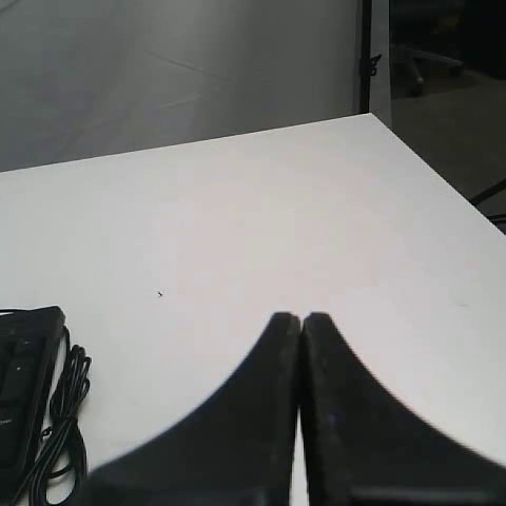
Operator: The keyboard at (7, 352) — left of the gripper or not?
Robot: yes
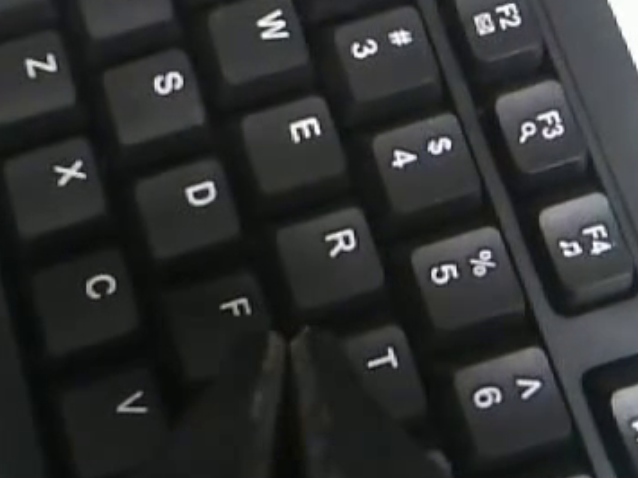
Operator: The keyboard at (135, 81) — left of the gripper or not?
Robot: yes
